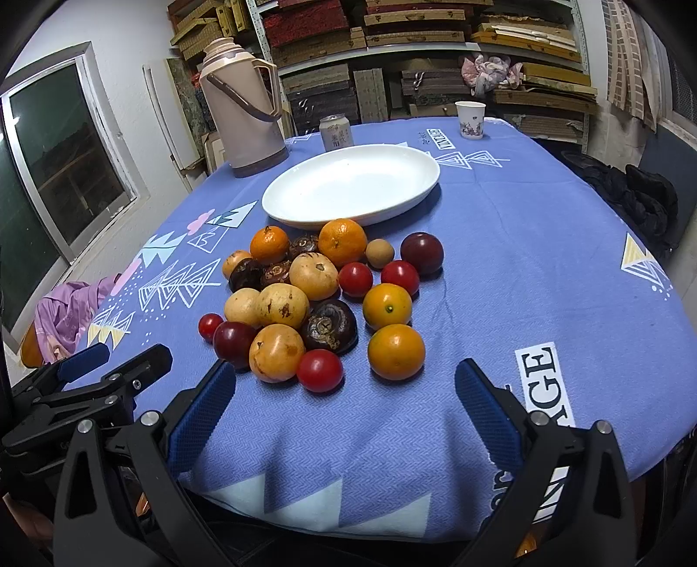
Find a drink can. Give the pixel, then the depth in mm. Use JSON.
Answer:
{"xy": [334, 131], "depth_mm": 483}

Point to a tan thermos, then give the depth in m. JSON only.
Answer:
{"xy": [244, 110], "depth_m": 0.482}

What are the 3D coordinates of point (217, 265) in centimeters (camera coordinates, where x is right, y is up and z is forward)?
(-17.1, 2.9, 33.2)

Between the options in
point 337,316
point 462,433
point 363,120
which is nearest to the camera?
point 462,433

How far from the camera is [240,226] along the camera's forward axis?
398mm

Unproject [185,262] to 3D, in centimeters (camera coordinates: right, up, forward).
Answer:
(-24.9, 3.8, 36.6)

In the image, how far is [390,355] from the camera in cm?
15.8

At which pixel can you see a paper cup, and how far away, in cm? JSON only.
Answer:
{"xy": [471, 118], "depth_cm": 45.7}

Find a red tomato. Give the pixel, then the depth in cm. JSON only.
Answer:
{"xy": [320, 369], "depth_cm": 16.8}

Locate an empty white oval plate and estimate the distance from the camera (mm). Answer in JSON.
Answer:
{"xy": [353, 182], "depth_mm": 398}

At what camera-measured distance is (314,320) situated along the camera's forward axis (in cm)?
20.5

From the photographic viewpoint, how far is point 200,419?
0.07 metres

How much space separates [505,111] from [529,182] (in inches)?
47.08

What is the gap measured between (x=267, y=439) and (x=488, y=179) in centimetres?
42.7

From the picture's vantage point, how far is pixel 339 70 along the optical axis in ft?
3.68

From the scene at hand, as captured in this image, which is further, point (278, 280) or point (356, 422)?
point (278, 280)

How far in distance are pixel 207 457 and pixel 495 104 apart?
1.67 metres

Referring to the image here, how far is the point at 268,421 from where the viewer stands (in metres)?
0.17

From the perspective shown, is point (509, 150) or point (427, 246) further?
point (509, 150)

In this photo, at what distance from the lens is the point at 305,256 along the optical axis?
0.24 metres

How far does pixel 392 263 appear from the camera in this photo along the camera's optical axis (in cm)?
21.8

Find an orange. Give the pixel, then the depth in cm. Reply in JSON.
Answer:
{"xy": [396, 351], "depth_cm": 15.8}

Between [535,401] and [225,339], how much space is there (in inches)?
9.13
